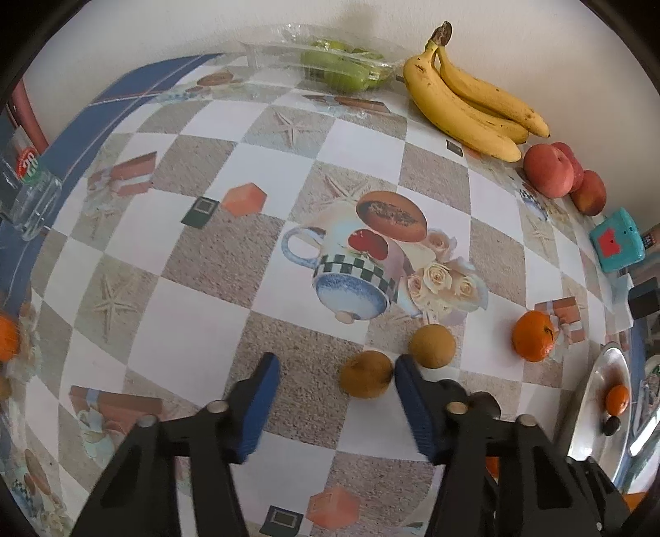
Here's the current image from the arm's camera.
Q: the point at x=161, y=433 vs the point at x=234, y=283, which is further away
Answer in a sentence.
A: The point at x=234, y=283 is the farther one.
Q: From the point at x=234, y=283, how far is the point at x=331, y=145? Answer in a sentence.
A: I get 14 cm.
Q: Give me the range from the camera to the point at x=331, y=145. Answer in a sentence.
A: It's roughly 18 cm from the lens.
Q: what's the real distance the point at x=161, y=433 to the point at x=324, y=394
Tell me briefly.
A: About 9 cm apart.
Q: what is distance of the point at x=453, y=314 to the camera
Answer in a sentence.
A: The camera is 15 cm from the point at x=453, y=314.
